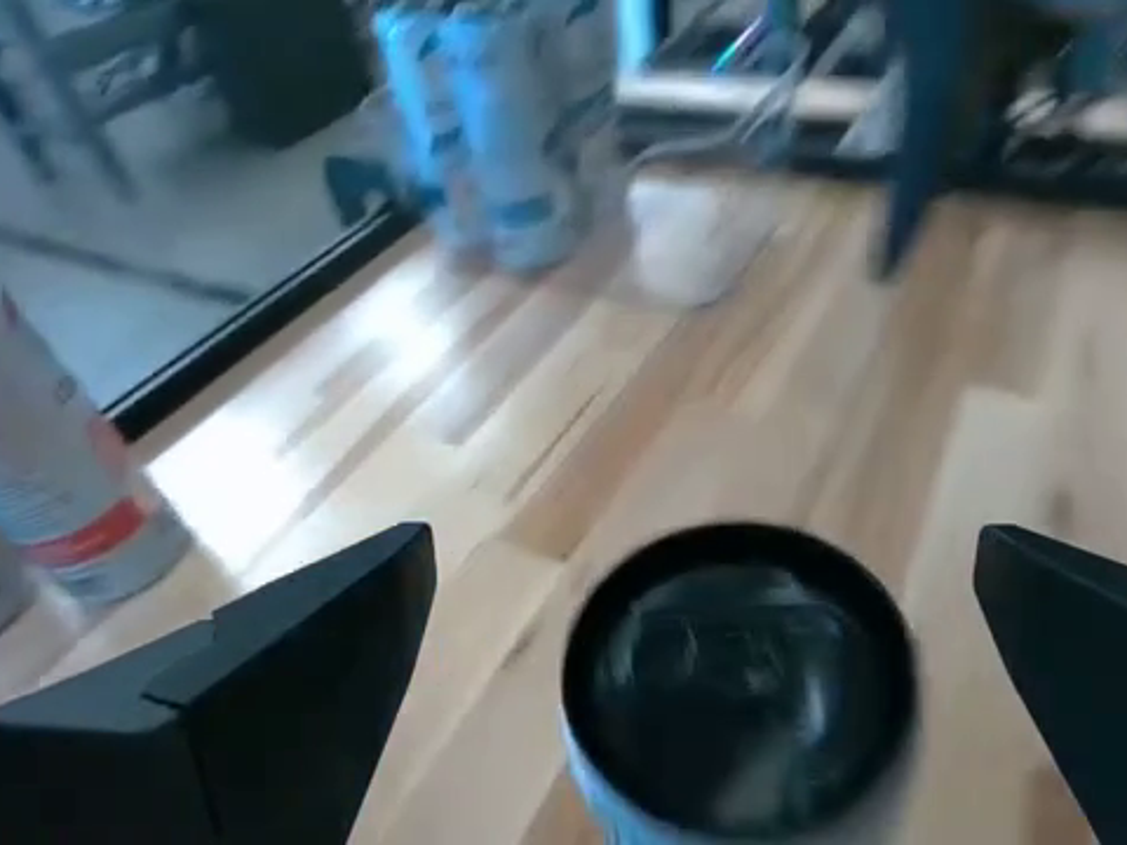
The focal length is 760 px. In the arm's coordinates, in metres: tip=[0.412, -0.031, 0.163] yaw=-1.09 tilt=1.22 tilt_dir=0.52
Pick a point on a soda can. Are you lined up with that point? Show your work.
Soda can: at (508, 102)
Spot straight below the gripper: (722, 638)
Gap right in the picture ≈ -0.095 m
Gap up in the picture ≈ 0.380 m
Picture right, in the arm's axes = (cos(yaw), sin(yaw)) = (cos(-1.09), sin(-1.09)) = (0.462, -0.887)
Picture up, in the arm's axes = (-sin(yaw), cos(yaw)) = (0.887, 0.462)
Move = gap right × picture right + gap up × picture up = -0.095 × (0.462, -0.887) + 0.380 × (0.887, 0.462) = (0.293, 0.260) m
New position = tip + move = (0.412, -0.031) + (0.293, 0.260) = (0.705, 0.229) m
Length of the move = √(0.293² + 0.260²) = 0.392 m
Lined up (within 0.02 m)? 0.392 ≥ 0.02, so no
